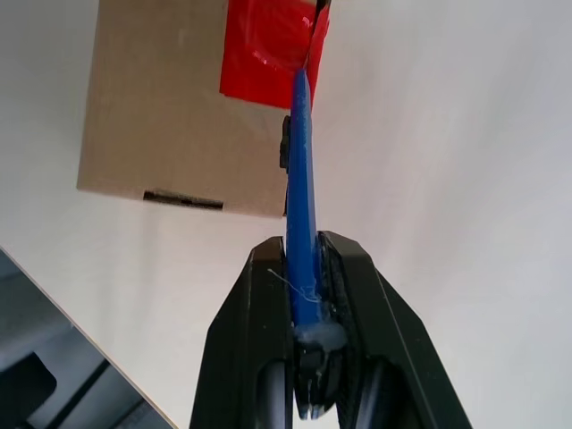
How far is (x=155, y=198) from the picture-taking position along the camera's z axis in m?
0.143

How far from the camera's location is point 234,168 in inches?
5.71

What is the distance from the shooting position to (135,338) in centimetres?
21.4

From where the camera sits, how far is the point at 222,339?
0.062m

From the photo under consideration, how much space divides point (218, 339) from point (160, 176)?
0.095 meters

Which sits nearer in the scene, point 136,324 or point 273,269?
point 273,269

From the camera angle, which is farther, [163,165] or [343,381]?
[163,165]

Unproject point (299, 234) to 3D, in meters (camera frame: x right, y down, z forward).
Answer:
(0.004, 0.004, 0.076)

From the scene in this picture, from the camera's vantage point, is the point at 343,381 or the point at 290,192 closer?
the point at 343,381

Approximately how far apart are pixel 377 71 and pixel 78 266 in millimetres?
209

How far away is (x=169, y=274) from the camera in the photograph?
210 millimetres

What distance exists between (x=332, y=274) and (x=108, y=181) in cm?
10.4

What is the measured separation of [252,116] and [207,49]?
0.105 ft

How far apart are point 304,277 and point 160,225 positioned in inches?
6.03

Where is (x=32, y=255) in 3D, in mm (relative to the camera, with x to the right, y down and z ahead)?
(-142, 23, 199)

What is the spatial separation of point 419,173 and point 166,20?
0.164m

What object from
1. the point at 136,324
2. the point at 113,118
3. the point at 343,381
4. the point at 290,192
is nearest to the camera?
the point at 343,381

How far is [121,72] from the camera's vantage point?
134mm

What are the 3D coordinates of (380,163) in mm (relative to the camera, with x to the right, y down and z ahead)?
(61, -32, 214)

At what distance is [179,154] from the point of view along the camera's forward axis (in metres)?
0.141

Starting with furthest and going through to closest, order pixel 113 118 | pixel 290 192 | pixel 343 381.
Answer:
pixel 113 118
pixel 290 192
pixel 343 381

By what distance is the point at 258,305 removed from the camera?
0.066m

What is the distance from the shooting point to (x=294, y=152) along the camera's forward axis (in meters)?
0.094
